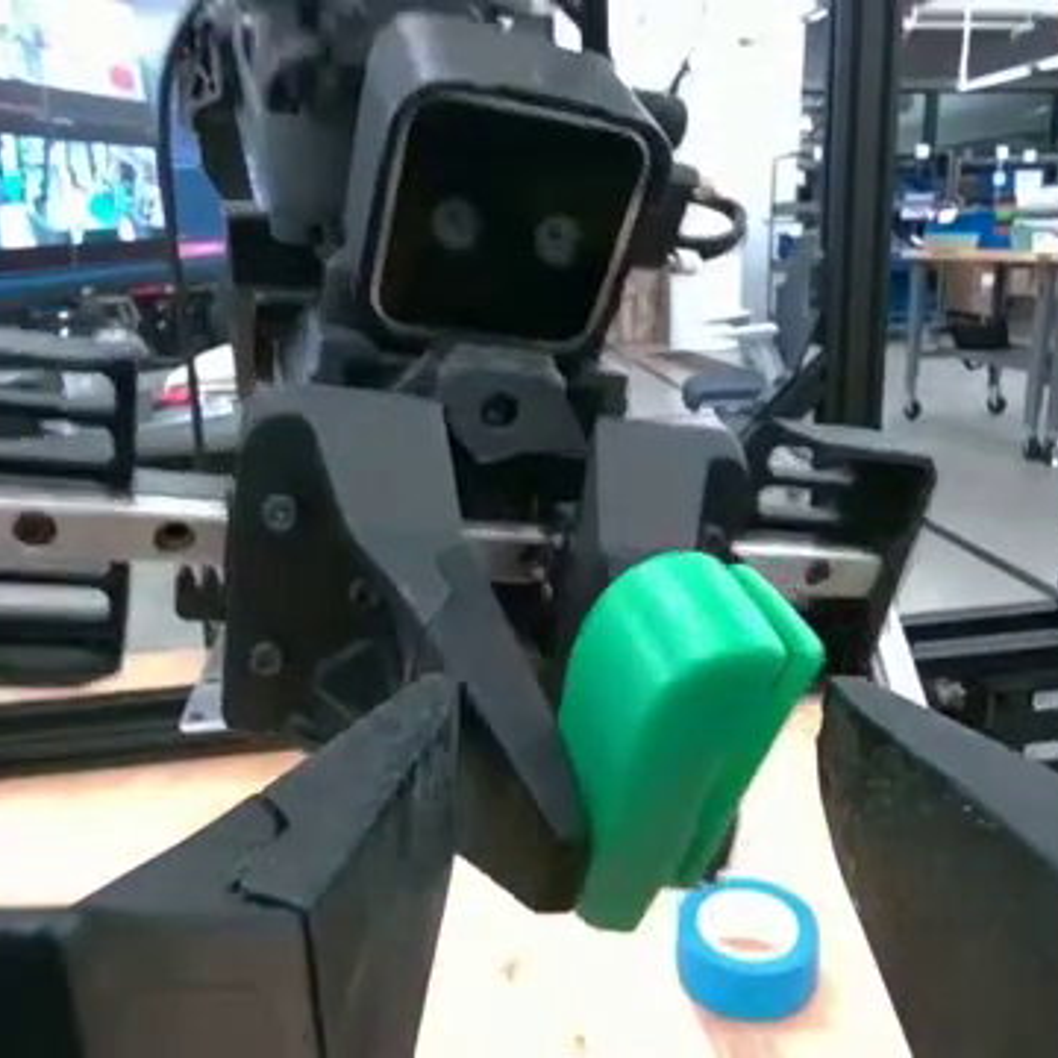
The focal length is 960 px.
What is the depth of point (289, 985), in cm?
5.6
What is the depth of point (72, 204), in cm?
106.2
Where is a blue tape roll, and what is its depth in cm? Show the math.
Location: (750, 924)
Edges: (677, 950), (818, 950)
Size in the image = 818 - 677 = 141 px
Physical size: about 5.8 cm
Depth = focal length * physical size / size in the image = 960 * 5.8 / 141 = 39.5 cm
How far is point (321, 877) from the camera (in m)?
0.063
